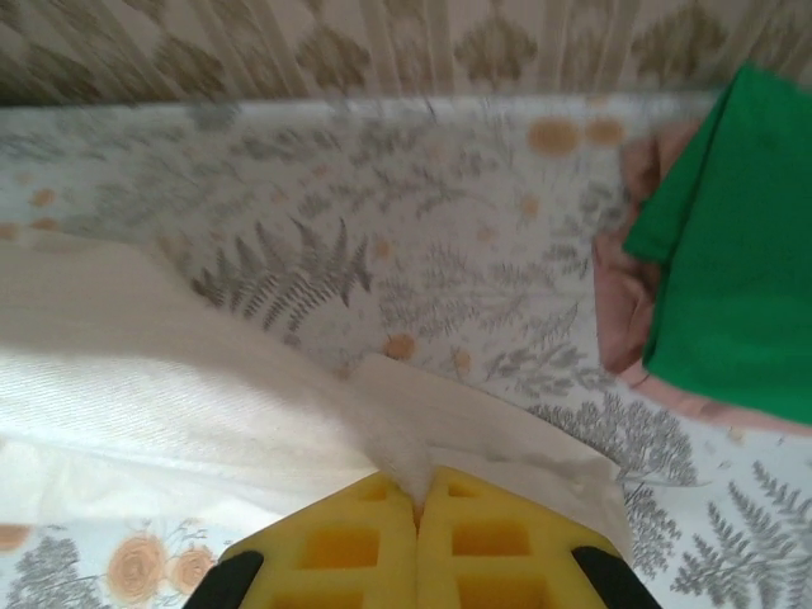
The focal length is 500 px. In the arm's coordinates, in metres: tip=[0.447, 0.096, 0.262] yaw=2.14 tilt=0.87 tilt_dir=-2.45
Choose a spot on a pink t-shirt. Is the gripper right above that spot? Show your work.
Pink t-shirt: at (615, 319)
Spot straight below the gripper: (468, 517)
Offset right in the image: about 0.108 m
Offset up in the image: about 0.121 m
Image right, in the arm's axes = (cos(yaw), sin(yaw)) = (cos(2.14), sin(2.14)) = (-0.539, 0.842)
Image up, in the arm's axes = (-sin(yaw), cos(yaw)) = (-0.842, -0.539)
Move = offset right * image right + offset up * image up = 0.108 * (-0.539, 0.842) + 0.121 * (-0.842, -0.539) = (-0.160, 0.026) m
Goal = tip + move = (0.447, 0.096) + (-0.160, 0.026) = (0.287, 0.122) m
Distance to move = sqrt((-0.160)^2 + 0.026^2) = 0.162 m
Lined up (within 0.02 m)? 0.162 >= 0.02, so no
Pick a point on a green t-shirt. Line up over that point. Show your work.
Green t-shirt: at (749, 254)
Spot straight below the gripper: (468, 517)
Offset right in the image: about 0.177 m
Offset up in the image: about 0.138 m
Image right, in the arm's axes = (cos(yaw), sin(yaw)) = (cos(2.14), sin(2.14)) = (-0.539, 0.842)
Image up, in the arm's axes = (-sin(yaw), cos(yaw)) = (-0.842, -0.539)
Move = offset right * image right + offset up * image up = 0.177 * (-0.539, 0.842) + 0.138 * (-0.842, -0.539) = (-0.212, 0.075) m
Goal = tip + move = (0.447, 0.096) + (-0.212, 0.075) = (0.235, 0.171) m
Distance to move = sqrt((-0.212)^2 + 0.075^2) = 0.225 m
Lined up already (within 0.02 m)? 0.225 >= 0.02, so no
